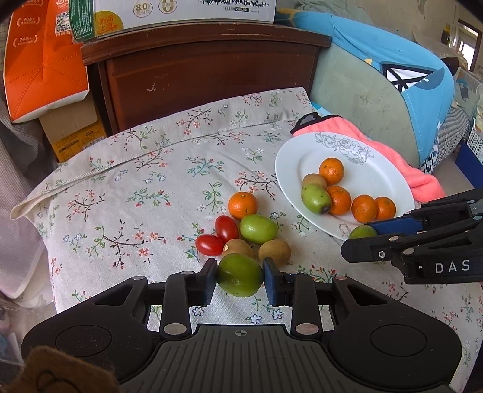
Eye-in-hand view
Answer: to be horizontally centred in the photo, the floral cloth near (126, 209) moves right.
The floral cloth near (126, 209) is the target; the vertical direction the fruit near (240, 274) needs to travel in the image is up.
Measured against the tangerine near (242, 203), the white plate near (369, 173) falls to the right in the image.
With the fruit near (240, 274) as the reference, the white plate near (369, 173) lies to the right in the picture.
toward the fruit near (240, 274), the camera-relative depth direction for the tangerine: closer
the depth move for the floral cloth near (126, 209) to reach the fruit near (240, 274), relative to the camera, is closer
